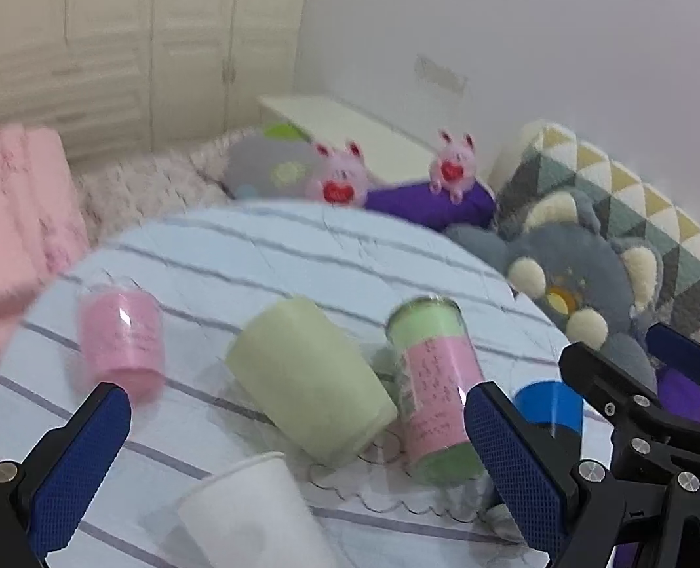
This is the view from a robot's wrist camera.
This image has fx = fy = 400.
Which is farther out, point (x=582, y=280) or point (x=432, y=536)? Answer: point (x=582, y=280)
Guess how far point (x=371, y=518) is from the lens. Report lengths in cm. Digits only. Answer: 23.4
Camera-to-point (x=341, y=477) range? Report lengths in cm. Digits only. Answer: 25.4
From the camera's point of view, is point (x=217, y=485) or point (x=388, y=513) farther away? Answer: point (x=388, y=513)
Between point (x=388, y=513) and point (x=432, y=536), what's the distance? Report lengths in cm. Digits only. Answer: 3.6
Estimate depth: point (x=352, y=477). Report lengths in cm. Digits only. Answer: 25.6
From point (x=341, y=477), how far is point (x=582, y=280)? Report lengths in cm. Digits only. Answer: 73.3
